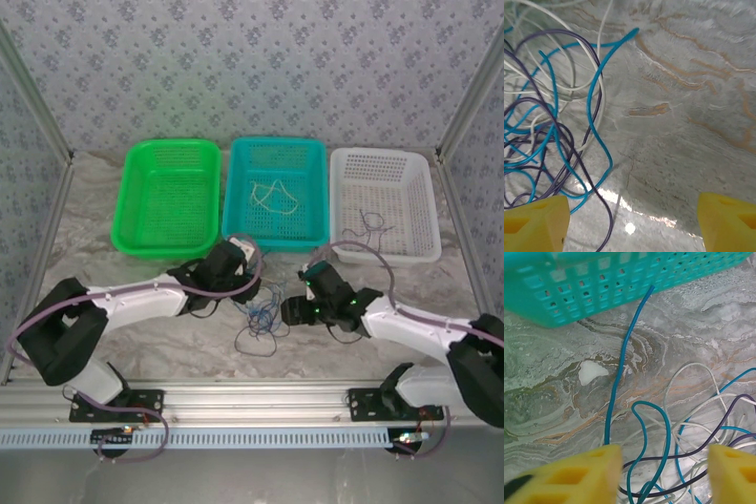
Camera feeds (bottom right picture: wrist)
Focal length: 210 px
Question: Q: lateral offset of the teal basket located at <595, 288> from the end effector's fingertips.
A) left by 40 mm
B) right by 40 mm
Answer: A) left by 40 mm

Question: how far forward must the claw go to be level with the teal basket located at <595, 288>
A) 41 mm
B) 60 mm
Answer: B) 60 mm

